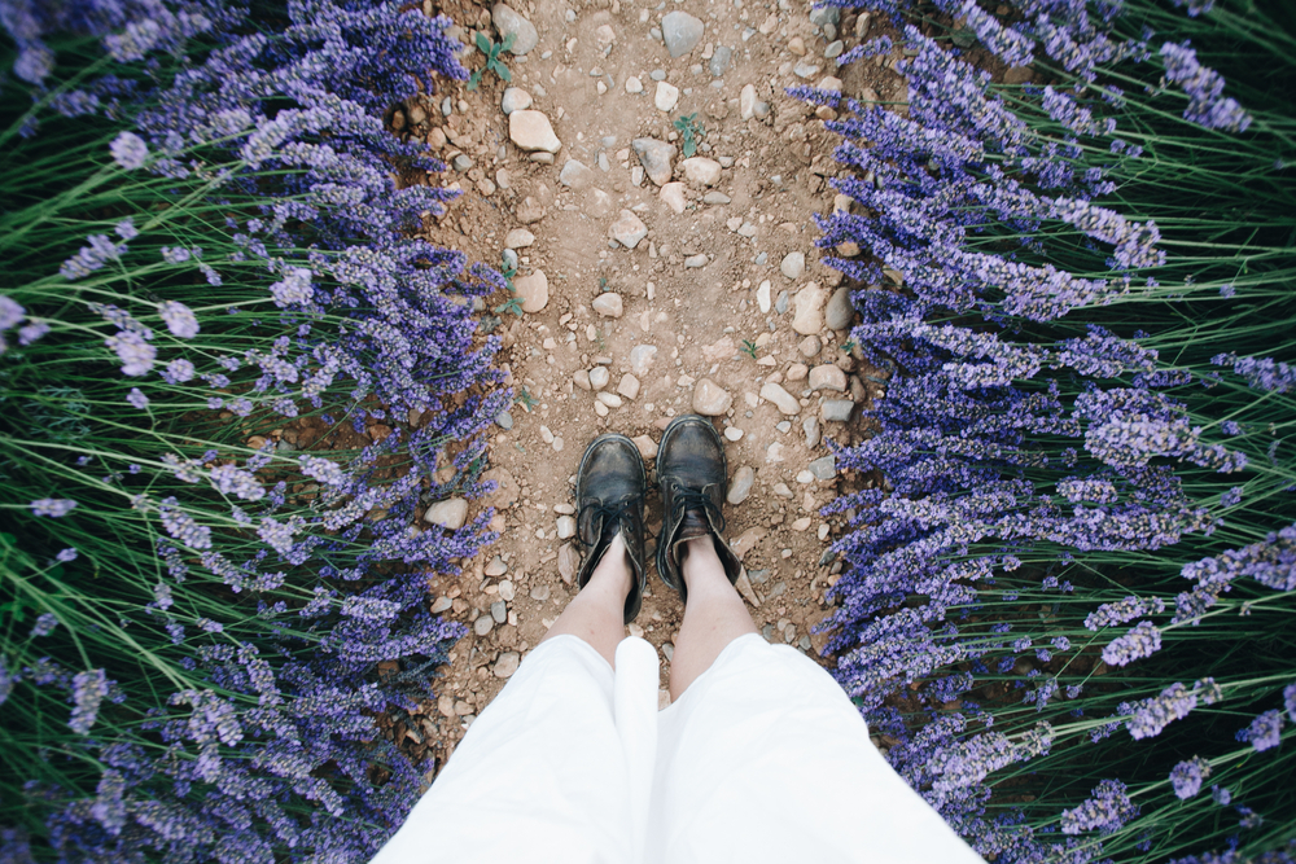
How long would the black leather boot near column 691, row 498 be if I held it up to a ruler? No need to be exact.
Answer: My estimate is 26 cm.
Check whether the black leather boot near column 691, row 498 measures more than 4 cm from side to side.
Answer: yes
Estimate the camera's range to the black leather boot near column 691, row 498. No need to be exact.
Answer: It's roughly 97 cm from the lens.
